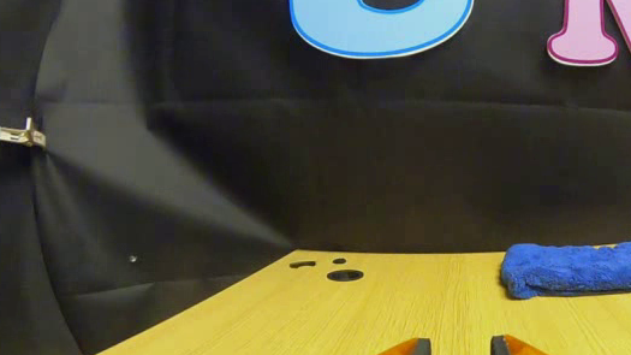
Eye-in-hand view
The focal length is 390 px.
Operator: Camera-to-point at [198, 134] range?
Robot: 66.5 cm.
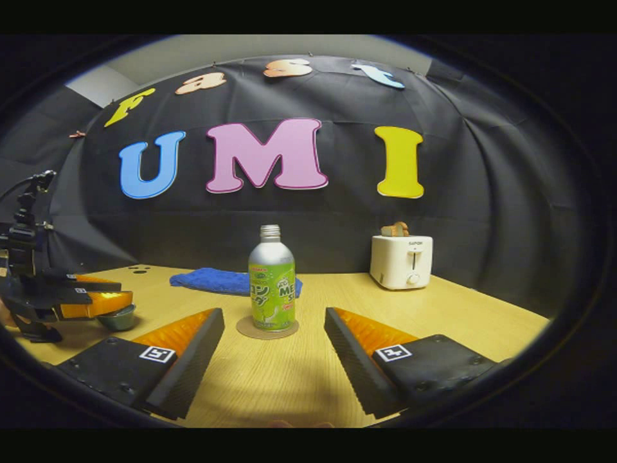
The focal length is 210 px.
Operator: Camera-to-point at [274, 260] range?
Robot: 25.8 cm.
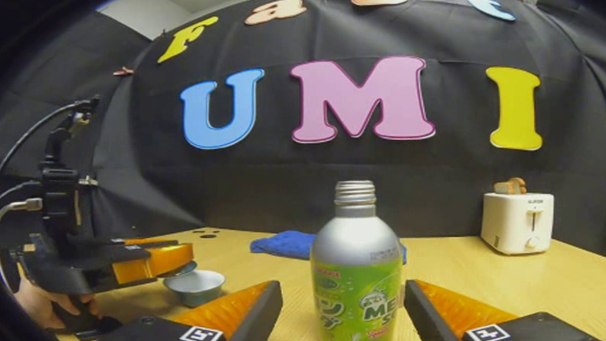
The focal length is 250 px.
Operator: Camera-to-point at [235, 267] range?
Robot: 44.4 cm.
